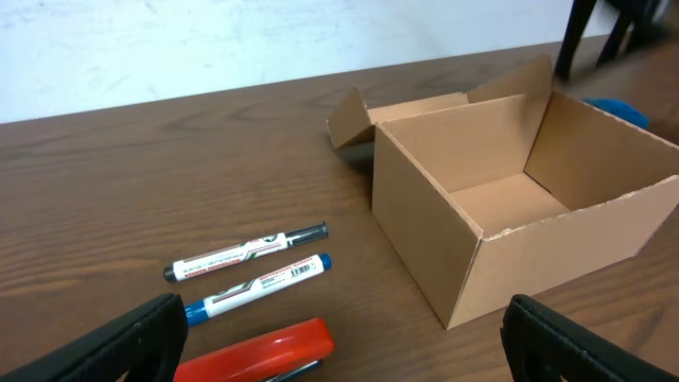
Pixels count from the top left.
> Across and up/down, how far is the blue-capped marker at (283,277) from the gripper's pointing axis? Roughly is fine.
Left: 5cm; down: 11cm.
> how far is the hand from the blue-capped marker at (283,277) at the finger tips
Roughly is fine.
Approx. 18cm.
